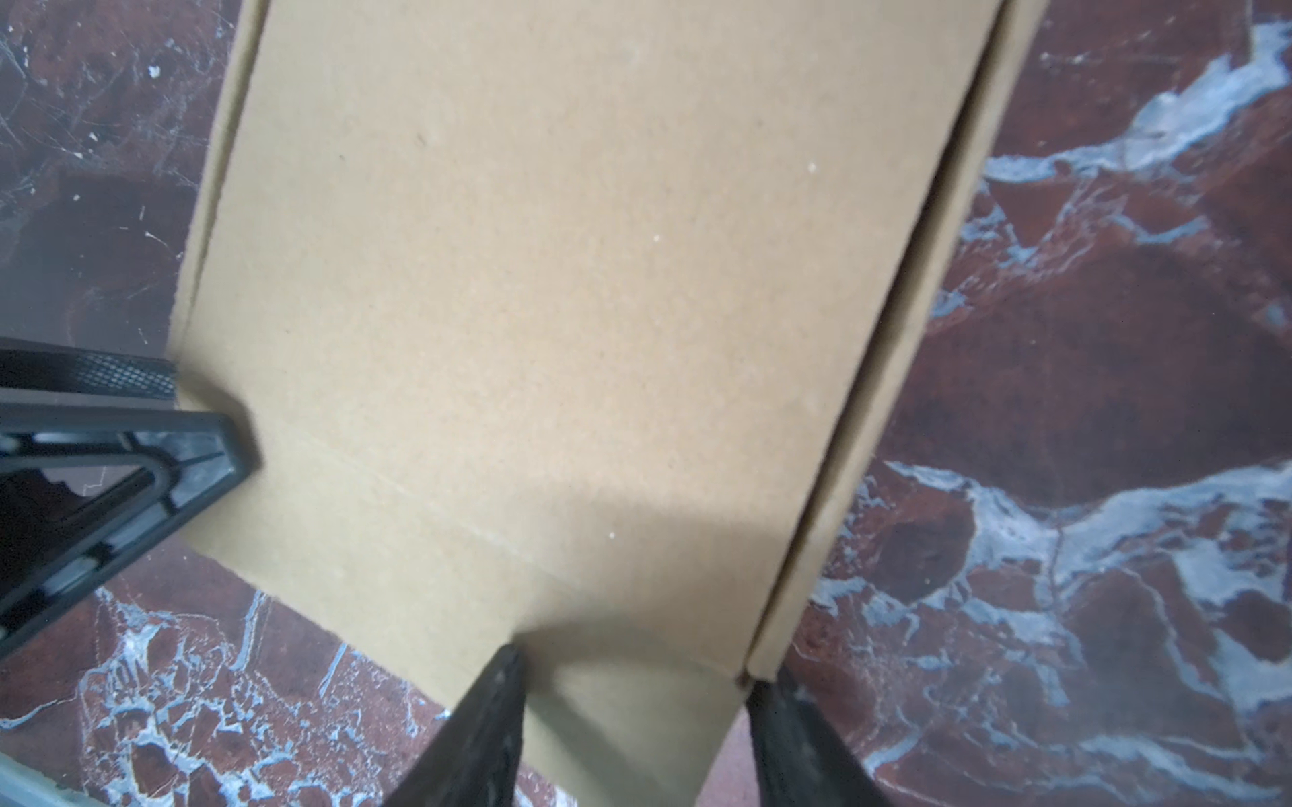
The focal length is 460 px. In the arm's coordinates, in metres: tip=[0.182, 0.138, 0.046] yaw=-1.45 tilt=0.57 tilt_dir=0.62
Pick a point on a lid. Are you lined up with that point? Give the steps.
Lid: at (559, 280)
Going straight down, the gripper lands at: (624, 667)
Gap right in the picture: about -0.009 m
Gap up in the picture: about 0.073 m
Picture right, in the arm's axes = (cos(yaw), sin(yaw)) = (cos(-1.45), sin(-1.45)) = (0.121, -0.993)
Picture up, in the arm's axes = (-sin(yaw), cos(yaw)) = (0.993, 0.121)
Move = gap right * picture right + gap up * picture up = -0.009 * (0.121, -0.993) + 0.073 * (0.993, 0.121) = (0.071, 0.018) m
New position = tip + move = (0.182, 0.138) + (0.071, 0.018) = (0.253, 0.156) m
Length of the move = sqrt(0.071^2 + 0.018^2) = 0.073 m
Lined up (within 0.02 m)? 0.073 >= 0.02, so no
